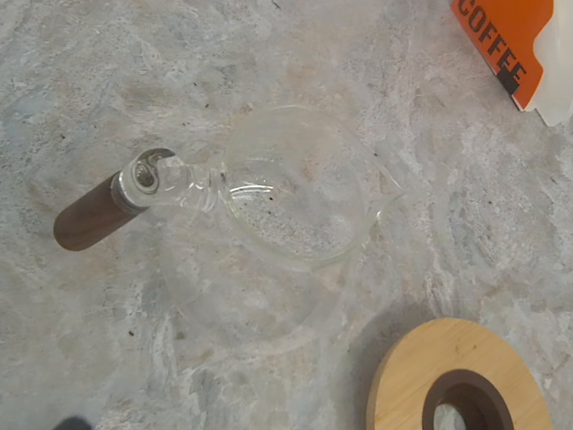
Pixel 384,29 or pixel 195,233: which one is farther away from the camera? Return JSON.
Answer:
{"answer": "pixel 384,29"}
Estimate the real-world distance between pixel 384,29 and pixel 195,233. Measure in meters. Return JSON.
Answer:
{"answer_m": 0.247}
Which one's nearer, pixel 212,235 or pixel 405,172? Return JSON.
Answer:
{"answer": "pixel 212,235"}
What is the depth value of pixel 538,51? Measure in meters. Return JSON.
Answer:
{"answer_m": 0.402}
In this picture, how far from the camera is pixel 562,93? Measure in meters. Return JSON.
Answer:
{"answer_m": 0.418}
I'd like to know the distance between pixel 487,222 and pixel 538,51. Measure in meters. Return JSON.
Answer:
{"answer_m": 0.147}
how far away is pixel 487,222 from the camera in this shot
Measure in meters. Return JSON.
Answer:
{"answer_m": 0.391}
